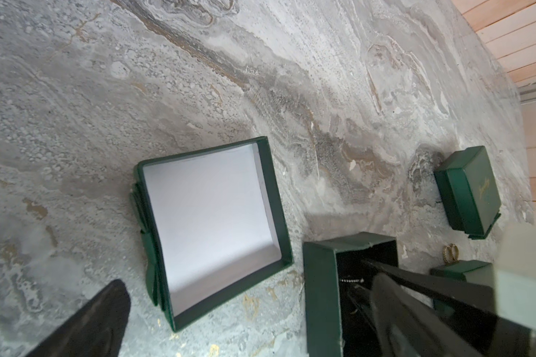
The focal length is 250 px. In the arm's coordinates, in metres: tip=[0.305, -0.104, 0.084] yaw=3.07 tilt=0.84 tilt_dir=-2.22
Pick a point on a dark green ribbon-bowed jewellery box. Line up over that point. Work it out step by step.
Dark green ribbon-bowed jewellery box: at (203, 196)
Where the gripper would land: (191, 256)
Gap right in the image ≈ 0.006 m
Gap up in the image ≈ 0.034 m
Image right, in the arm's axes = (cos(yaw), sin(yaw)) = (cos(3.07), sin(3.07)) = (-0.997, 0.072)
Image up, in the arm's axes = (-sin(yaw), cos(yaw)) = (-0.072, -0.997)
Move = gap right * image right + gap up * image up = 0.006 * (-0.997, 0.072) + 0.034 * (-0.072, -0.997) = (-0.008, -0.033) m
New position = tip + move = (0.305, -0.104) + (-0.008, -0.033) = (0.297, -0.137) m
Distance to move = sqrt((-0.008)^2 + (-0.033)^2) = 0.034 m
Lined up before moving (within 0.02 m)? 0.034 >= 0.02, so no
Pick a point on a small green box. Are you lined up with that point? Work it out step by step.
Small green box: at (464, 176)
Where the gripper would land: (191, 256)
Gap right in the image ≈ 0.323 m
Gap up in the image ≈ 0.059 m
Image right, in the arm's axes = (cos(yaw), sin(yaw)) = (cos(3.07), sin(3.07)) = (-0.997, 0.072)
Image up, in the arm's axes = (-sin(yaw), cos(yaw)) = (-0.072, -0.997)
Move = gap right * image right + gap up * image up = 0.323 * (-0.997, 0.072) + 0.059 * (-0.072, -0.997) = (-0.326, -0.036) m
New position = tip + move = (0.305, -0.104) + (-0.326, -0.036) = (-0.021, -0.140) m
Distance to move = sqrt((-0.326)^2 + (-0.036)^2) = 0.328 m
Lined up (within 0.02 m)? 0.328 >= 0.02, so no
